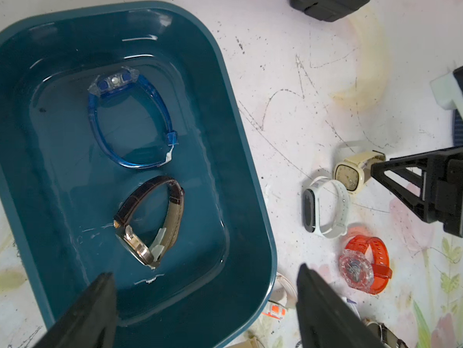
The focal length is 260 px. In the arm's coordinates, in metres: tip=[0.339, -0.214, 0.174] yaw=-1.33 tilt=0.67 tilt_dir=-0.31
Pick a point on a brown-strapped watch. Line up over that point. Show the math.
Brown-strapped watch: at (136, 245)
Spot straight below the gripper: (142, 214)
Gap right in the image: about -0.008 m
Gap up in the image: about -0.017 m
Image right, in the arm's axes = (cos(yaw), sin(yaw)) = (cos(-1.33), sin(-1.33)) = (0.238, -0.971)
Image up, in the arm's axes = (-sin(yaw), cos(yaw)) = (0.971, 0.238)
Move = gap right * image right + gap up * image up = -0.008 * (0.238, -0.971) + (-0.017) * (0.971, 0.238) = (-0.018, 0.004) m
Goal = tip + move = (0.339, -0.214) + (-0.018, 0.004) = (0.321, -0.210) m
Length of the move = sqrt((-0.018)^2 + 0.004^2) = 0.018 m
Lined up to begin with (within 0.02 m)? 0.018 < 0.02, so yes
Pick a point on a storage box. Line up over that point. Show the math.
Storage box: at (10, 138)
Spot straight below the gripper: (142, 214)
Gap right in the image: about -0.091 m
Gap up in the image: about 0.060 m
Image right, in the arm's axes = (cos(yaw), sin(yaw)) = (cos(-1.33), sin(-1.33)) = (0.238, -0.971)
Image up, in the arm's axes = (-sin(yaw), cos(yaw)) = (0.971, 0.238)
Move = gap right * image right + gap up * image up = -0.091 * (0.238, -0.971) + 0.060 * (0.971, 0.238) = (0.037, 0.103) m
Goal = tip + move = (0.339, -0.214) + (0.037, 0.103) = (0.376, -0.111) m
Length of the move = sqrt(0.037^2 + 0.103^2) = 0.109 m
Lined up to begin with (within 0.02 m)? 0.109 >= 0.02, so no
